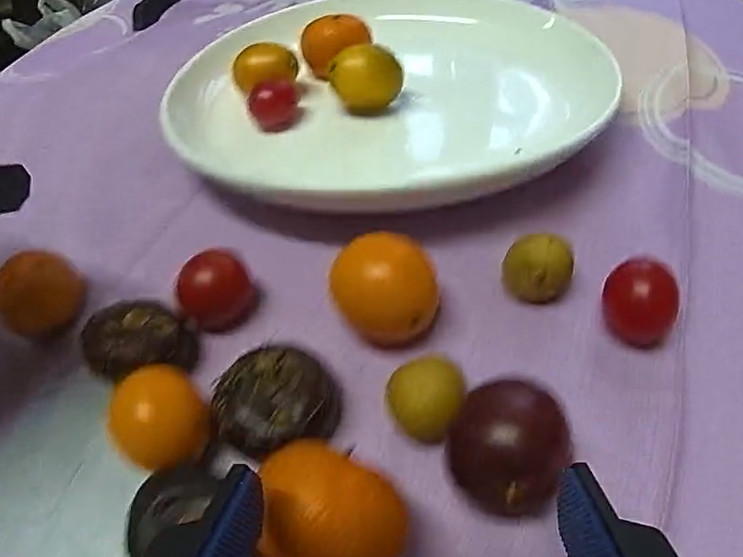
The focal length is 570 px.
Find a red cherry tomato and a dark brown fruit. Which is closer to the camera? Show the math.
Red cherry tomato: at (640, 294), depth ~ 18.8 cm
Dark brown fruit: at (508, 451), depth ~ 14.7 cm
Comparison: 14.7 < 18.8
Answer: dark brown fruit
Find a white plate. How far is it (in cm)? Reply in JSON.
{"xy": [512, 88], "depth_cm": 30.8}
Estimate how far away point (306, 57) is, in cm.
31.1
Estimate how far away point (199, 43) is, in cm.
39.5
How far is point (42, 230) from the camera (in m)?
0.268
